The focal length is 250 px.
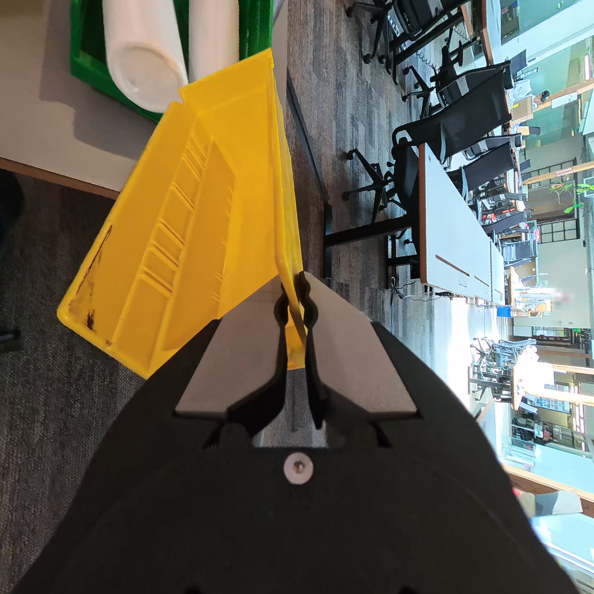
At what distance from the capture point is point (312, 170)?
1781 millimetres

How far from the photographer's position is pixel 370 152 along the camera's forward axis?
2.400m

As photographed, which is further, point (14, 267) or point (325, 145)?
point (325, 145)

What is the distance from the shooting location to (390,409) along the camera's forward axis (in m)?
0.065

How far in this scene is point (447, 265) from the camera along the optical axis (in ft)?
5.107

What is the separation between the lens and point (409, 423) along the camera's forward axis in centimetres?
6.2

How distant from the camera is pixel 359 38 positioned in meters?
2.337

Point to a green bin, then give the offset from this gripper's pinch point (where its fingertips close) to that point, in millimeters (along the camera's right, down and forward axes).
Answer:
[93, 64], offset (-214, -230, 110)

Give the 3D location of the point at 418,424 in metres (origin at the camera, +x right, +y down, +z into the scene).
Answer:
(0.030, 0.031, 0.062)

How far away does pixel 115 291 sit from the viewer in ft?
0.459

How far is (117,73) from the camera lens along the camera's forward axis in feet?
0.807

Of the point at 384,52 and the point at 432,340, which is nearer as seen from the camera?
the point at 384,52

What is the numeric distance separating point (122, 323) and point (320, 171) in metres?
1.971

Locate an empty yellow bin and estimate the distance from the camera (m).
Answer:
(192, 231), 0.211 m

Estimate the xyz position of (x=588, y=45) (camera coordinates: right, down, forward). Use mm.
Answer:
(5091, -4395, 4347)

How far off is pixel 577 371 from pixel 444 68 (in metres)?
6.026

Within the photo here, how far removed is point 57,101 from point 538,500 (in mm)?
2675

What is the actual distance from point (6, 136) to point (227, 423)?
1.267ft

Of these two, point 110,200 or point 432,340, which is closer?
point 110,200
